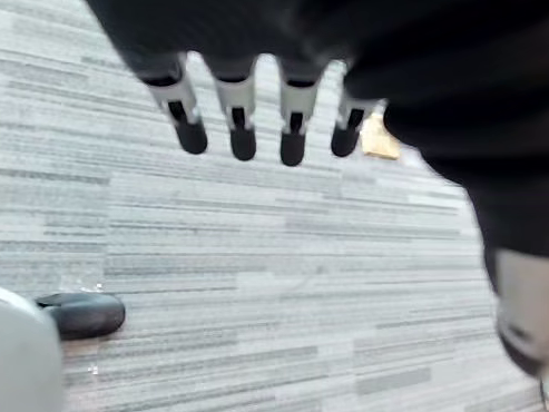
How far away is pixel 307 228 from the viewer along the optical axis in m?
0.73

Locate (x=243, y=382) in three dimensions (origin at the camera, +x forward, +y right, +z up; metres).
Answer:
(0.610, -0.057, -0.324)

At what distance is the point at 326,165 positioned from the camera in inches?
30.90

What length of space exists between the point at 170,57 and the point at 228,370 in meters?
0.58

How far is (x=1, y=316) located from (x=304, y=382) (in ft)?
1.77

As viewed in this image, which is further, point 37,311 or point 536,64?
point 37,311

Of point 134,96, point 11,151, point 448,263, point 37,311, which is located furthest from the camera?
point 448,263

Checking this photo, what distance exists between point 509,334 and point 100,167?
1.995 feet

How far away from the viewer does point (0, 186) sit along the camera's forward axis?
1.738 ft

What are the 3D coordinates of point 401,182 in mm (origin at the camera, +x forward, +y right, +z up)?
(873, 333, 62)

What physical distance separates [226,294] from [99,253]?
0.747 feet

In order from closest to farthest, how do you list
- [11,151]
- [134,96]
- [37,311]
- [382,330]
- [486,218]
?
1. [486,218]
2. [37,311]
3. [11,151]
4. [134,96]
5. [382,330]

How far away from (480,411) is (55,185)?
1.08 meters

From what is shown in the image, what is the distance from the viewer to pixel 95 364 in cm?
52.8

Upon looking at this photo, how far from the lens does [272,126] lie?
2.441 ft

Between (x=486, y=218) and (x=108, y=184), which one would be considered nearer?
(x=486, y=218)

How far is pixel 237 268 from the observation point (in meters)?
0.65

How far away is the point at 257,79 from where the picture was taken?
75.1cm

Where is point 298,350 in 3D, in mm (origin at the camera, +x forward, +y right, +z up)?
(666, 49, -290)

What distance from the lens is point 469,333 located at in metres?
0.87

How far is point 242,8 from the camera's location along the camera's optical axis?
4.80 inches

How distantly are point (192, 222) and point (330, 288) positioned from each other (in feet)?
1.07

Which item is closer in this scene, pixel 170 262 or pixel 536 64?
pixel 536 64
